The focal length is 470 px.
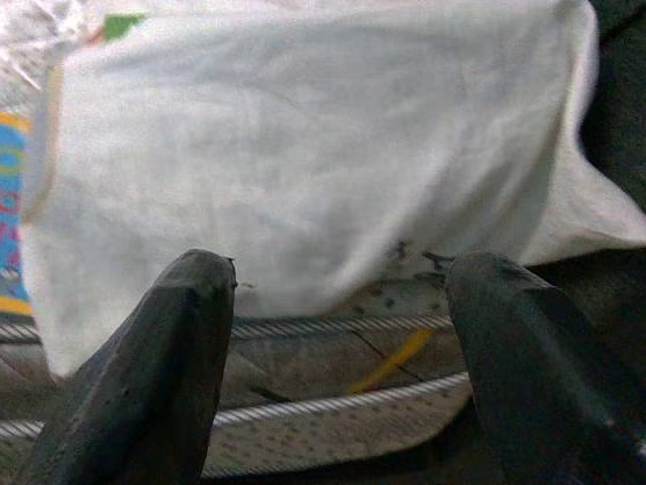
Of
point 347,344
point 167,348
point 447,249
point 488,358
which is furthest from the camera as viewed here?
point 347,344

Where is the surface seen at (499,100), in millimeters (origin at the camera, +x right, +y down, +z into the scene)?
(90, -73, 244)

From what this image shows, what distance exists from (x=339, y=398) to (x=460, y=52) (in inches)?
9.34

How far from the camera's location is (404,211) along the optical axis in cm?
25.2

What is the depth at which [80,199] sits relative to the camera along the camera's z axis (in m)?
0.254

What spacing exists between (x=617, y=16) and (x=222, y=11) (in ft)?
0.695

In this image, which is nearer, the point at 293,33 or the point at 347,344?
the point at 293,33

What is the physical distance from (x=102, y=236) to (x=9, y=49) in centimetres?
36.5

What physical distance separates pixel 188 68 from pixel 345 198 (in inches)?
4.24

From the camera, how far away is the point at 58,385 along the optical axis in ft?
0.938

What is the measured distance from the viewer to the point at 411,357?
1.095ft

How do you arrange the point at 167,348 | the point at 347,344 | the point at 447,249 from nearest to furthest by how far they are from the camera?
1. the point at 167,348
2. the point at 447,249
3. the point at 347,344

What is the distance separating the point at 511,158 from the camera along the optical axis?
0.248 metres

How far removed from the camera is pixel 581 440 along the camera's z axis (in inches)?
2.38

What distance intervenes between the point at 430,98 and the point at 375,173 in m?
0.047

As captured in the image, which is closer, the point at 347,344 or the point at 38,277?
the point at 38,277

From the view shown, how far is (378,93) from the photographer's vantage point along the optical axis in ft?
0.799

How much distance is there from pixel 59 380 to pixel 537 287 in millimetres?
264

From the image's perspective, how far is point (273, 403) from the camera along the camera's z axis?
1.074ft

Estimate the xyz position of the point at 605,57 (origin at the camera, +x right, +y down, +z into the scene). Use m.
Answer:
(0.153, -0.100, 0.259)

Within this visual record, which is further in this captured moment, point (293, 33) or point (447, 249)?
point (447, 249)

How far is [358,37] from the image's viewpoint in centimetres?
23.7

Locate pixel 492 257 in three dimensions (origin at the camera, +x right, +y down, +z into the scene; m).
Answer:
(0.034, 0.003, 0.097)
